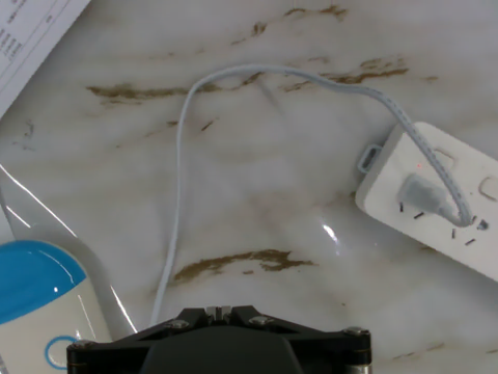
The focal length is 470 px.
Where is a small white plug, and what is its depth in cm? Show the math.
Pixel: (421, 193)
Edge pixels: (402, 184), (450, 208)
Size in pixels = √((450 - 402)² + (208 - 184)²) = 54 px
True size ≈ 3.7 cm
Depth = focal length · true size / size in pixels = 470 · 3.7 / 54 = 32.2 cm
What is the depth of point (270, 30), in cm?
33.7
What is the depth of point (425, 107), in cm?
34.5
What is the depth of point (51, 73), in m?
0.346
